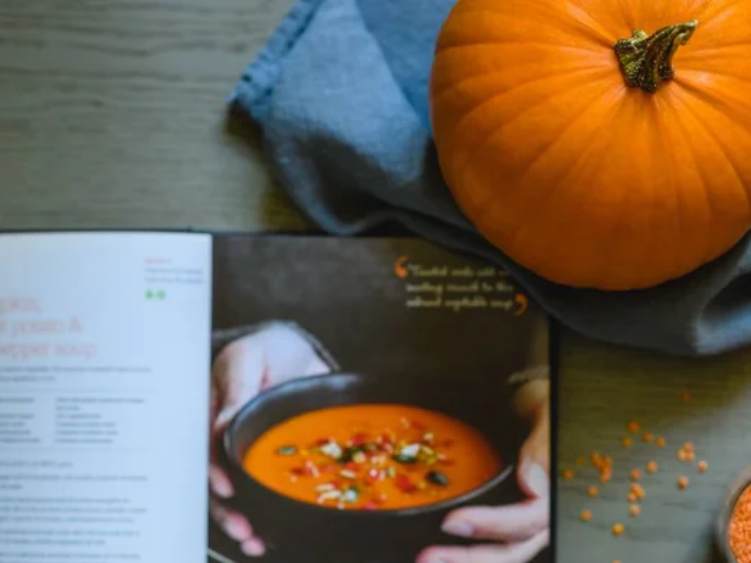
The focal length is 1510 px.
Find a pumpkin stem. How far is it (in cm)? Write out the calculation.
Pixel: (652, 55)
Opposite edges: (623, 77), (697, 20)
Size in pixels = sqrt((697 - 623)^2 + (77 - 20)^2) = 93 px
Real size: about 4.4 cm
Depth = focal length * real size / size in pixels = 1510 * 4.4 / 93 = 71.4 cm
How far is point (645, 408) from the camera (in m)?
0.856
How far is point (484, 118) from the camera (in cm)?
75.2
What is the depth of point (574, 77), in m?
0.732
